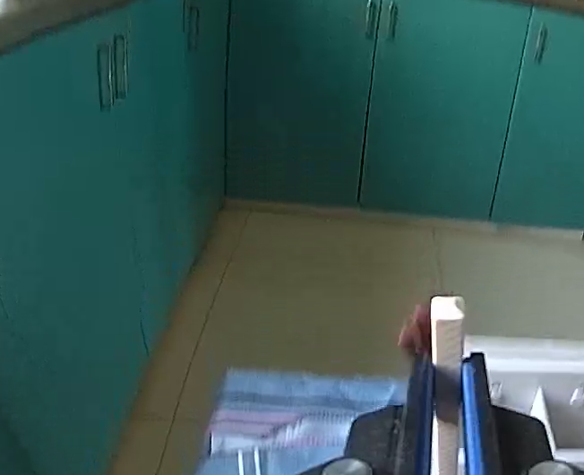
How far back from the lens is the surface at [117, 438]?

973mm.

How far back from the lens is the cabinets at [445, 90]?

1510mm.

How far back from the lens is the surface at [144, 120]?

1028mm.

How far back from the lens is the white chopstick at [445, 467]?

117mm.

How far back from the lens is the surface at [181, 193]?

1317mm.

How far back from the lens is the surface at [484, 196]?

1668mm.

